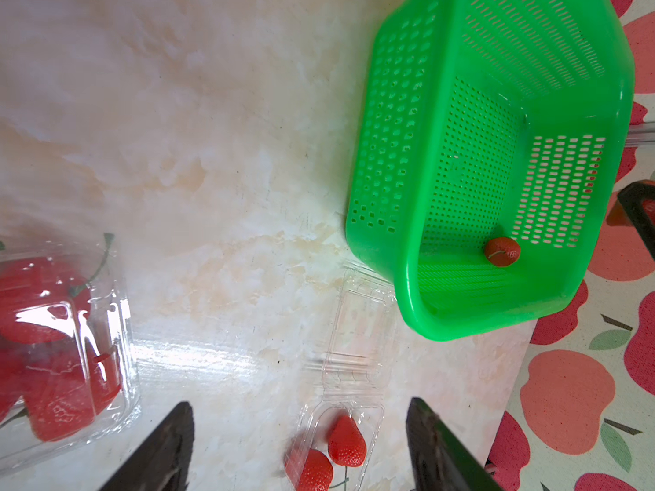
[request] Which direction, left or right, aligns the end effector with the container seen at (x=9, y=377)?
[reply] left
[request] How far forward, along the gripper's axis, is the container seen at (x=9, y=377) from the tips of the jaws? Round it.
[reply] roughly 3cm
